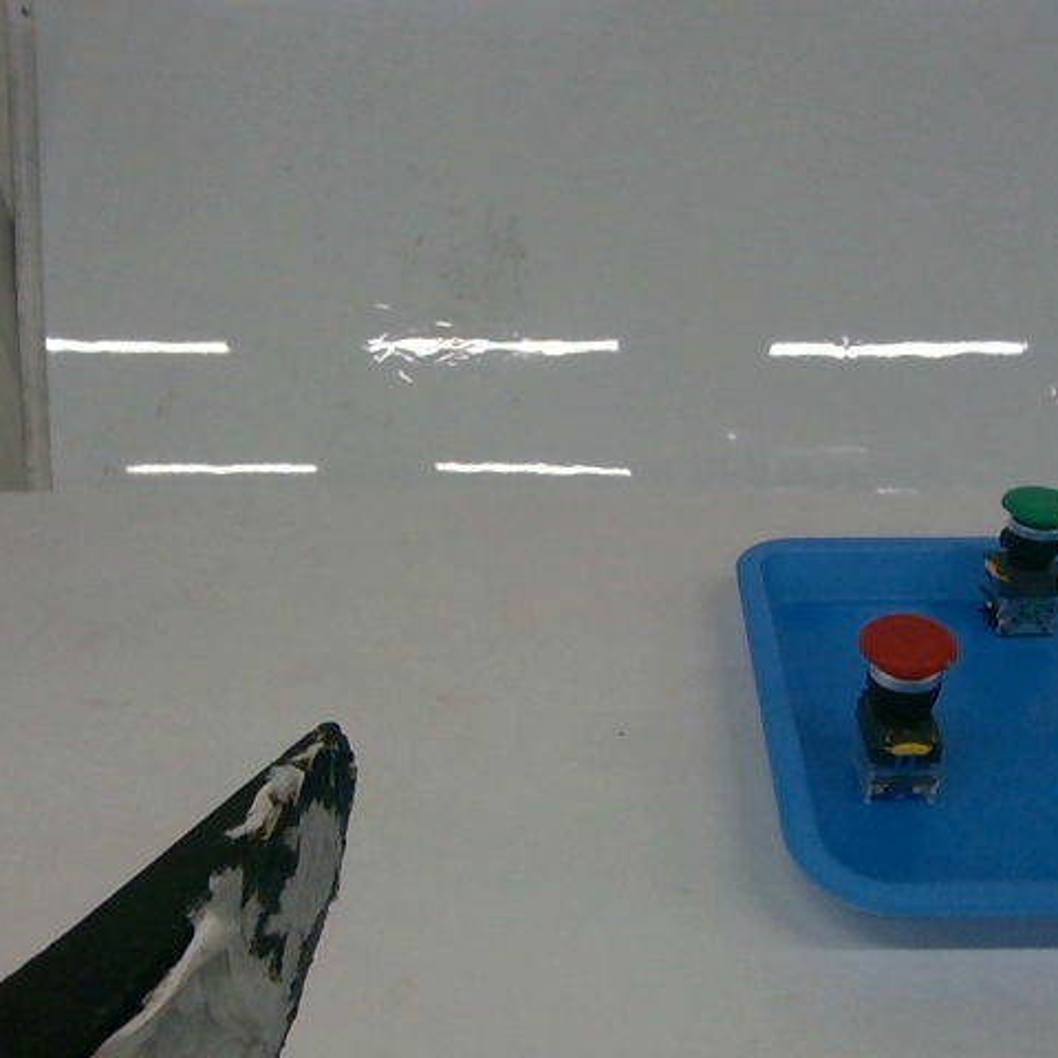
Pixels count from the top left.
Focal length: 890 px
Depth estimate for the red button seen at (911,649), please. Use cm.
about 34.4 centimetres
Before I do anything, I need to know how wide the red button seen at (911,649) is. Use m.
about 0.038 metres
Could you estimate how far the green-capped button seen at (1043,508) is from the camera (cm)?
about 45.5 centimetres
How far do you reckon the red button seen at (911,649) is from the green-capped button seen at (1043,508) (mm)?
about 161 millimetres
